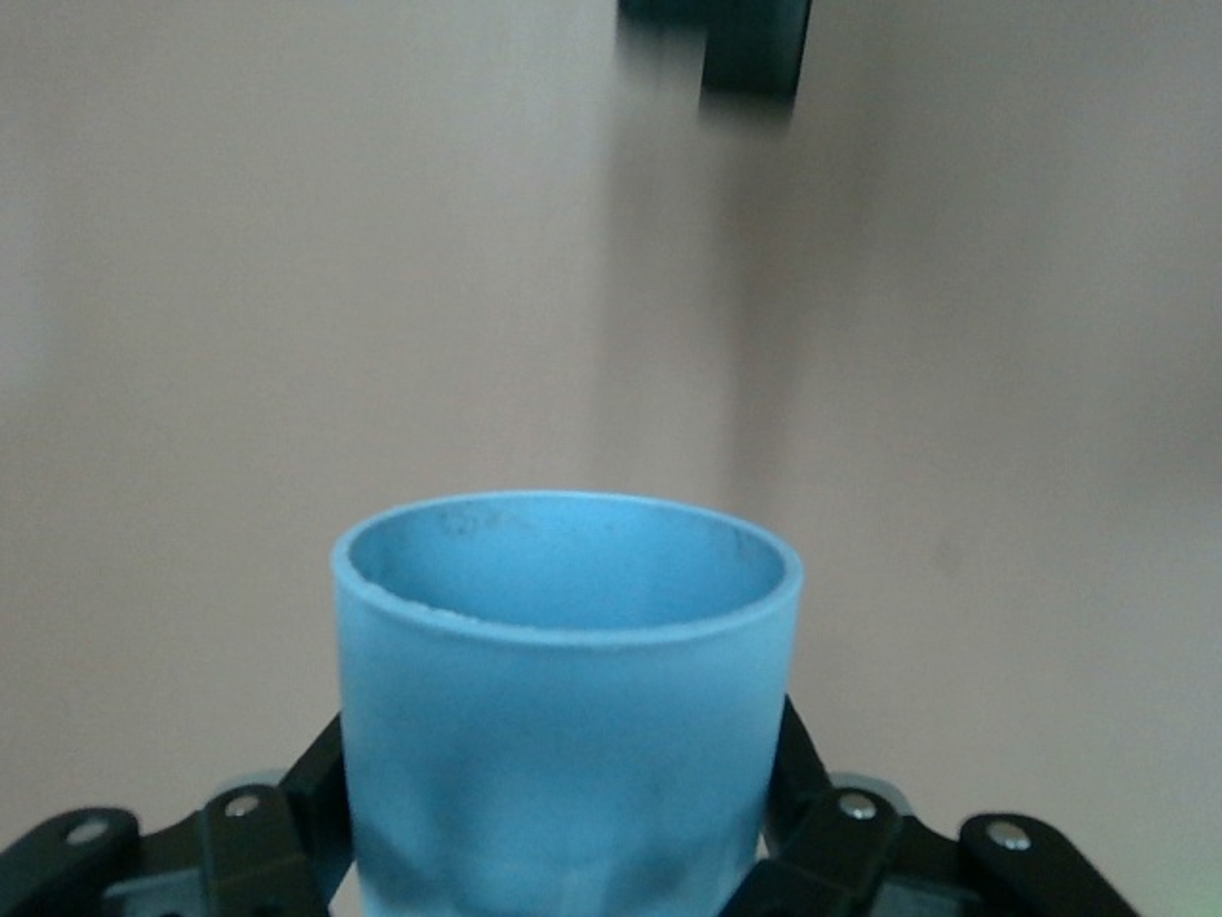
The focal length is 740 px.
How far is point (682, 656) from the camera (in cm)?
9.4
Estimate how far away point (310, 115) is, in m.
0.422
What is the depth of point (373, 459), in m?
0.457
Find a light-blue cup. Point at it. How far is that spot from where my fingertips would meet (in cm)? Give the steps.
Where the fingertips would meet: at (570, 746), depth ≈ 16.4 cm
Light-blue cup: at (566, 660), depth ≈ 9.0 cm
Forward = object depth - fingertip depth = 9.0 - 16.4 = -7.4 cm
Right of the fingertips ≈ 0.4 cm
Down from the fingertips ≈ -3.9 cm
Straight-line distance = √(forward² + right² + down²) = √((-7.4)² + 0.4² + (-3.9)²) = 8.4 cm
